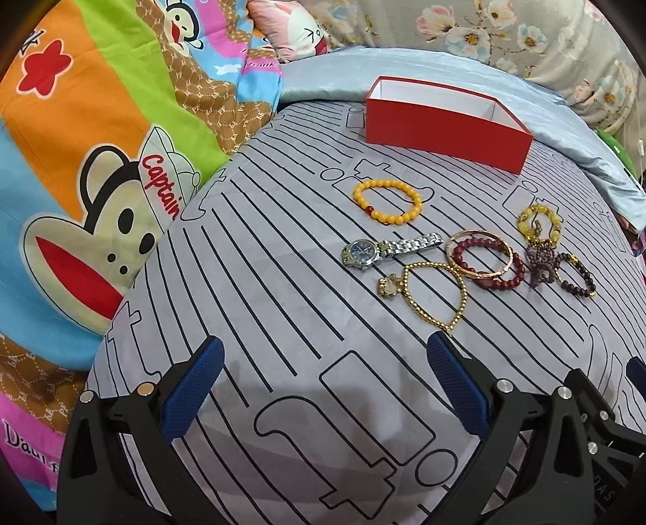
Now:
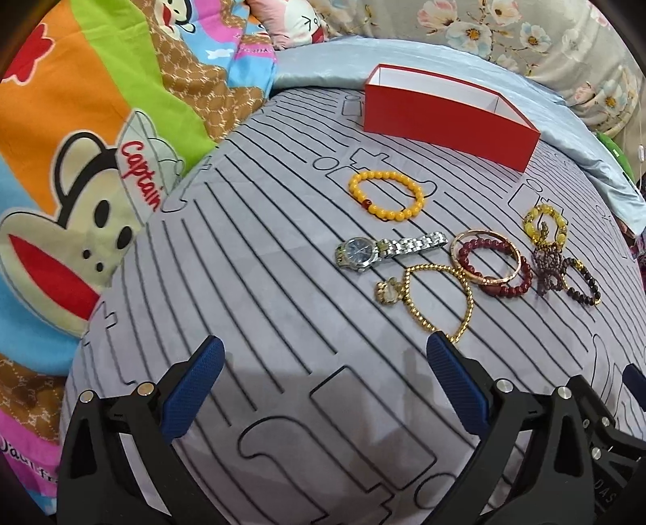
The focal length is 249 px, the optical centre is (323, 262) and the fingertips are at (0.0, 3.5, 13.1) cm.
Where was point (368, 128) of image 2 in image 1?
[371, 139]
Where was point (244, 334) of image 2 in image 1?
[261, 326]
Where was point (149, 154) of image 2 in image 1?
[169, 167]
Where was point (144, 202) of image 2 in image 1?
[164, 211]
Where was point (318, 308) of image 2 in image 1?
[327, 301]
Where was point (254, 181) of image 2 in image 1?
[267, 191]
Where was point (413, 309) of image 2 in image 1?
[411, 301]
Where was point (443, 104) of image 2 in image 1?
[440, 115]
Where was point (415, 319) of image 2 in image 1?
[413, 309]
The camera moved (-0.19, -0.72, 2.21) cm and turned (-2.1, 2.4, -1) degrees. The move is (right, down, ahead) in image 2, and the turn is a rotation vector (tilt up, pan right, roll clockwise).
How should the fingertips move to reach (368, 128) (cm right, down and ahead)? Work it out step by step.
Same point in image 1: (371, 139)
Lens distortion: too large to triangulate
Depth ≈ 27.3 cm
Right of the camera ≈ 5.6 cm
Down from the camera ≈ -16.6 cm
From the fingertips = (right, down, depth) - fingertips = (5.6, -16.6, 27.3) - (0.0, 3.5, 13.1) = (5.6, -20.1, 14.2) cm
Between the fingers? no
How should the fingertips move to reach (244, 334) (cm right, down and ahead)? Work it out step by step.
Same point in image 1: (261, 326)
Lens distortion: too large to triangulate
Depth ≈ 14.2 cm
Right of the camera ≈ -4.8 cm
Down from the camera ≈ 4.4 cm
From the fingertips = (right, down, depth) - fingertips = (-4.8, 4.4, 14.2) - (0.0, 3.5, 13.1) = (-4.8, 0.9, 1.1) cm
Between the fingers? maybe
